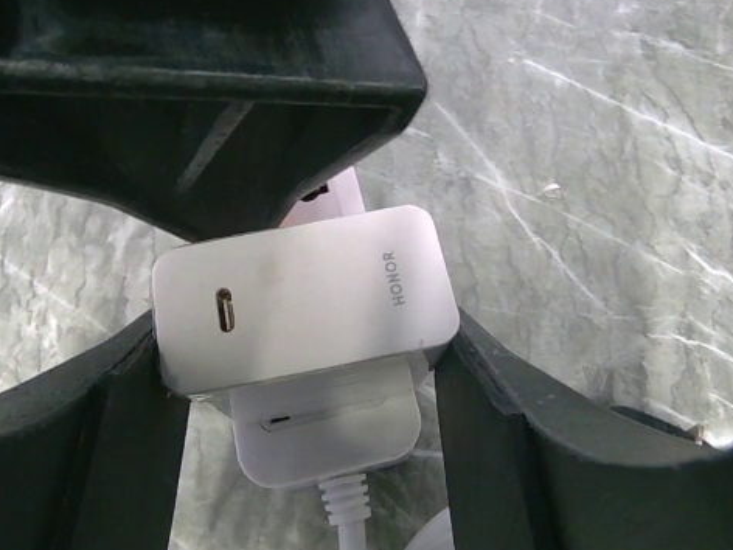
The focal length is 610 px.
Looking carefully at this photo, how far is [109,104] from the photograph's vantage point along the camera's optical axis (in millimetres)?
87

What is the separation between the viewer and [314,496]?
18.2 cm

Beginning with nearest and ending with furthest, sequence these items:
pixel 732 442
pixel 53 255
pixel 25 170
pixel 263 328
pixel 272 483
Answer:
pixel 25 170, pixel 263 328, pixel 272 483, pixel 732 442, pixel 53 255

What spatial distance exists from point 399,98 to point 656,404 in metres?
0.154

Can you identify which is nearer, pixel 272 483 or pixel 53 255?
pixel 272 483

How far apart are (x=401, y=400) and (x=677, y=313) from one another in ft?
0.336

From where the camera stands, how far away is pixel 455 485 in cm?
11.6

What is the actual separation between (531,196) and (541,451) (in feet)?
0.516

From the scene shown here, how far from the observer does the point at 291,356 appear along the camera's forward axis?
108mm

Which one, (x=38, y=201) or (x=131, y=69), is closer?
(x=131, y=69)

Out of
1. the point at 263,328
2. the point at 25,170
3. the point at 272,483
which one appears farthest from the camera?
the point at 272,483

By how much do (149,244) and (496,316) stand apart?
0.120 meters

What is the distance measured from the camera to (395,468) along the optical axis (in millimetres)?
185

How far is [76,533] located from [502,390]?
0.199 feet

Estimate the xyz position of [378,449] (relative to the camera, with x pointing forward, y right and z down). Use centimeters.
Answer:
(15.5, 0.3, 4.4)

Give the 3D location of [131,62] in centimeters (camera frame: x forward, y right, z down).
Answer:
(6.1, -2.5, -2.2)

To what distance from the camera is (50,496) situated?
0.070 meters

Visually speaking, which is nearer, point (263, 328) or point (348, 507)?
point (263, 328)

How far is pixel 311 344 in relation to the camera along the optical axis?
109 millimetres

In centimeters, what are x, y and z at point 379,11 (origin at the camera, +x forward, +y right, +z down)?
(8.1, 0.2, -3.6)

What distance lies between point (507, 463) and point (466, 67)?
184 millimetres

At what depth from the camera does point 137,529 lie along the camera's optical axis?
99 mm

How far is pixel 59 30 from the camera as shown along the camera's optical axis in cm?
5.9
